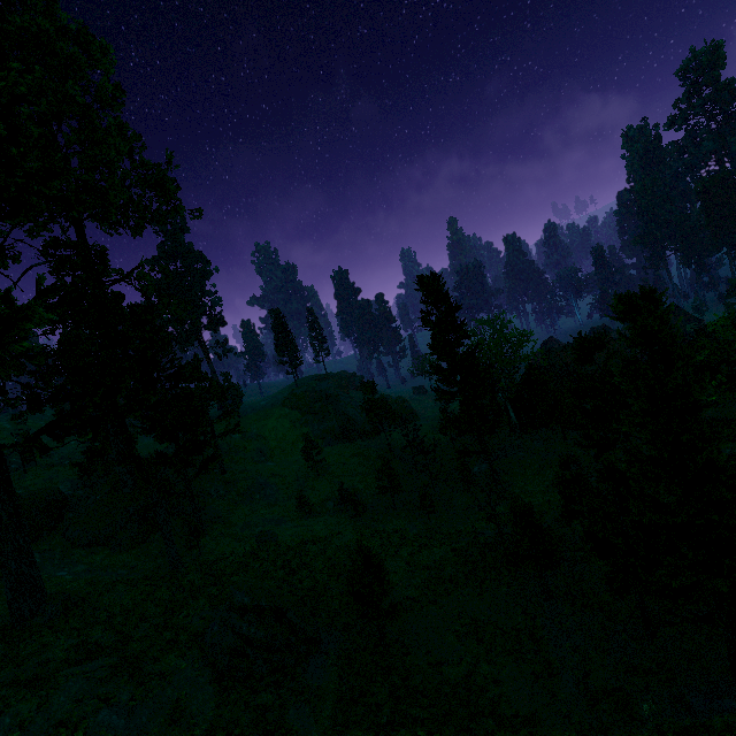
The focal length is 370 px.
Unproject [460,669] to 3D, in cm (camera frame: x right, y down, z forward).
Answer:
(478, 1557, 1898)

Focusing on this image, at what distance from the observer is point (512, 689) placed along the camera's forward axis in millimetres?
17250

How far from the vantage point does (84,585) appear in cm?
2956

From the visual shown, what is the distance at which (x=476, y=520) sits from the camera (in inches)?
1415

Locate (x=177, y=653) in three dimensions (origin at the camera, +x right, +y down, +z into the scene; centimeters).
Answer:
(-1004, 1508, 1942)

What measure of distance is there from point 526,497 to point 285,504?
27349 millimetres

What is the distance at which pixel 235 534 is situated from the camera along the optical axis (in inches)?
1503

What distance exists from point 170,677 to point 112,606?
12449 millimetres

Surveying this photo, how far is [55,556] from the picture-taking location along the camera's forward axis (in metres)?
34.0

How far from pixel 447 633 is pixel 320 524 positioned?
19.9m

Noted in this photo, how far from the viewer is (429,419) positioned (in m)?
70.6

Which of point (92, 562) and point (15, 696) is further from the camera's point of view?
point (92, 562)

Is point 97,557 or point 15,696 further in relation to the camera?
point 97,557

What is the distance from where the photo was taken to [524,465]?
140ft

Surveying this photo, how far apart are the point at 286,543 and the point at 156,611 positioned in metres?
11.8

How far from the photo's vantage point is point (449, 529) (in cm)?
3528

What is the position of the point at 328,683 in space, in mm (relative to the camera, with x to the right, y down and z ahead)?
(-2020, 16071, 18734)

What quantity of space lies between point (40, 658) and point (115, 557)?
1688 centimetres

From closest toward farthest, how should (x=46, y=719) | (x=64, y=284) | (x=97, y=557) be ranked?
1. (x=46, y=719)
2. (x=64, y=284)
3. (x=97, y=557)

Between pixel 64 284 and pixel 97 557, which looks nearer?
pixel 64 284

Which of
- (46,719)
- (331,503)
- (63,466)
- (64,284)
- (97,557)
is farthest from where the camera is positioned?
(63,466)

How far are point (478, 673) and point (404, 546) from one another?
13915 mm

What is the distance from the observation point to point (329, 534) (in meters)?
36.4
